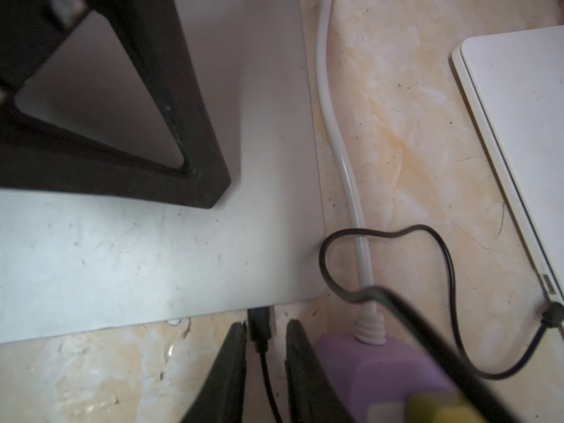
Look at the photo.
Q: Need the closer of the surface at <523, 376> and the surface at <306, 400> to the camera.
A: the surface at <306, 400>
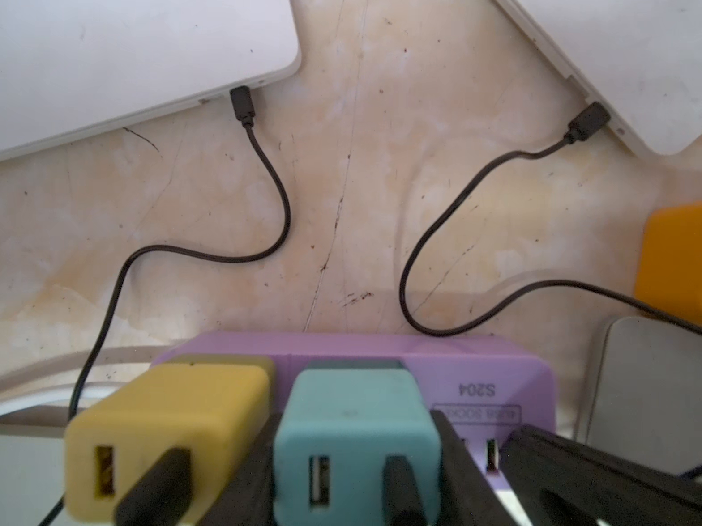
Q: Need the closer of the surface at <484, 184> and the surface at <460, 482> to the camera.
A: the surface at <460, 482>
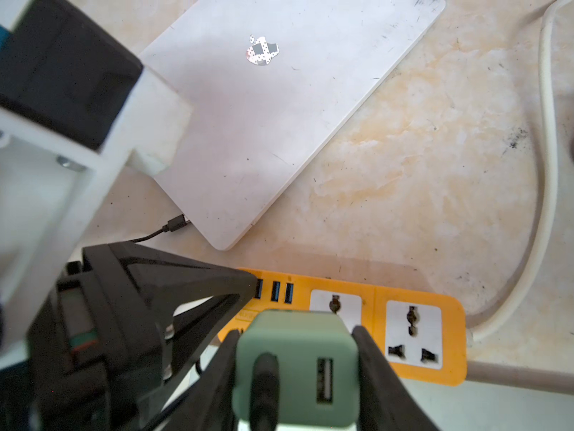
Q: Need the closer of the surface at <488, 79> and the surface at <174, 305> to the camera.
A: the surface at <174, 305>
